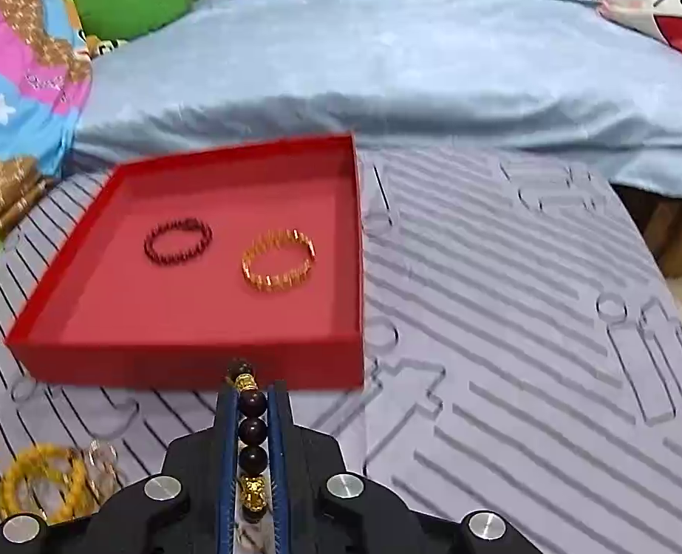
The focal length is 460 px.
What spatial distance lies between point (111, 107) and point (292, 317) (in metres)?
0.49

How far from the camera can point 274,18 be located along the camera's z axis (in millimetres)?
863

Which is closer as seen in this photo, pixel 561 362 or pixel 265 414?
pixel 265 414

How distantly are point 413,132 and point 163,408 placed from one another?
1.403 feet

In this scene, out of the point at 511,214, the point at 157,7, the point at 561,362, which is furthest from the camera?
the point at 157,7

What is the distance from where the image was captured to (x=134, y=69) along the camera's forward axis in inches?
28.35

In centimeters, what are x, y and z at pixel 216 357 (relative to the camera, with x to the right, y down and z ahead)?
(-6.7, 4.4, 24.2)

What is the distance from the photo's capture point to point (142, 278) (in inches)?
13.99

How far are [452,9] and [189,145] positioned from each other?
0.65 meters

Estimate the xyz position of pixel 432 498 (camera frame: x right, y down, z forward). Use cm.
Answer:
(5.1, 11.3, 21.5)

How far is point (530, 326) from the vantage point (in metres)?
0.29

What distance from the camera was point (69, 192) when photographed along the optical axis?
1.590 ft

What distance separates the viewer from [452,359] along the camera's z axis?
0.28m

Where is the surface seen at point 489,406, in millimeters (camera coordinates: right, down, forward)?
(89, 74, 250)

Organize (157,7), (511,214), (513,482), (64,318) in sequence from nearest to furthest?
(513,482)
(64,318)
(511,214)
(157,7)

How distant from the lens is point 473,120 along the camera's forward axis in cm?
51.9

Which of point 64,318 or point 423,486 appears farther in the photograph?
point 64,318

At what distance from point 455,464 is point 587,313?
0.482 feet

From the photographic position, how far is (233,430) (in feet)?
0.31

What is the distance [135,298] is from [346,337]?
0.653ft

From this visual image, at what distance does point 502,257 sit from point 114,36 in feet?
3.47

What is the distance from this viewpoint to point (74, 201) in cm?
46.9
